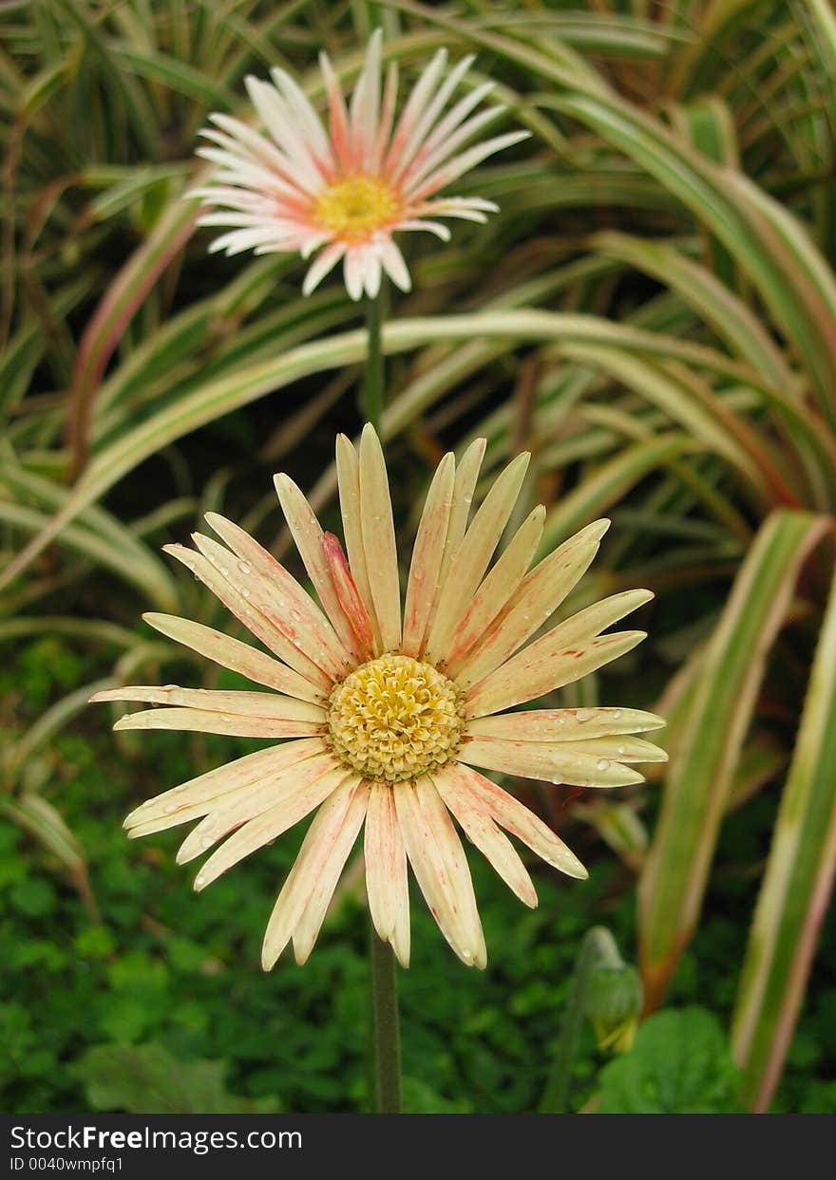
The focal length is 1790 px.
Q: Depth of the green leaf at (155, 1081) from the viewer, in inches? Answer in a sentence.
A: The picture puts the green leaf at (155, 1081) at a depth of 14.5 inches.
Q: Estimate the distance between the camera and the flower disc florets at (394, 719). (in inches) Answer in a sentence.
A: The flower disc florets at (394, 719) appear at a camera distance of 11.6 inches.
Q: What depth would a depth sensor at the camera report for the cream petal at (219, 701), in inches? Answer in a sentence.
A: Looking through the camera, the cream petal at (219, 701) is about 11.3 inches away.
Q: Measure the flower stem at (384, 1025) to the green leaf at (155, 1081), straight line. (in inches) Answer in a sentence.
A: As the crow flies, the flower stem at (384, 1025) to the green leaf at (155, 1081) is 3.8 inches.
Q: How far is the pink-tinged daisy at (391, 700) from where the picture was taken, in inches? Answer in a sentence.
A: The pink-tinged daisy at (391, 700) is at a depth of 11.9 inches.
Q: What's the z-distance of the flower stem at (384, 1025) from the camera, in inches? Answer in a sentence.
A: In camera coordinates, the flower stem at (384, 1025) has a depth of 11.4 inches.
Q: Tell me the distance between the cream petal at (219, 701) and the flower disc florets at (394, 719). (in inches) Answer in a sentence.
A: The vector from the cream petal at (219, 701) to the flower disc florets at (394, 719) has a length of 1.2 inches.
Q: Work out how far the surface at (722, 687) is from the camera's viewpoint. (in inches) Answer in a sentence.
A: The distance from the camera to the surface at (722, 687) is 17.6 inches.
